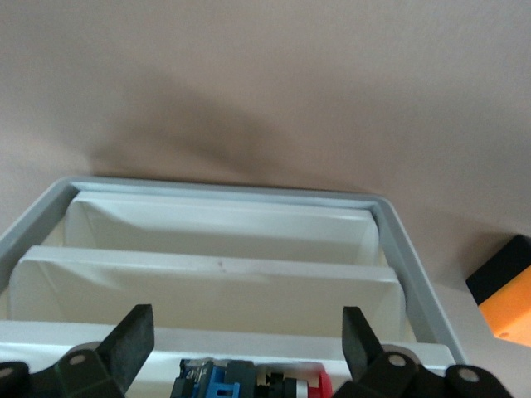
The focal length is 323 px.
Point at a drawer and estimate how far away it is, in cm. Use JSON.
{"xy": [224, 274], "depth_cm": 21.4}
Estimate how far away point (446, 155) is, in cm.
25.8
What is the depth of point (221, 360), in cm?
16.2
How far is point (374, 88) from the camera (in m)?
0.228
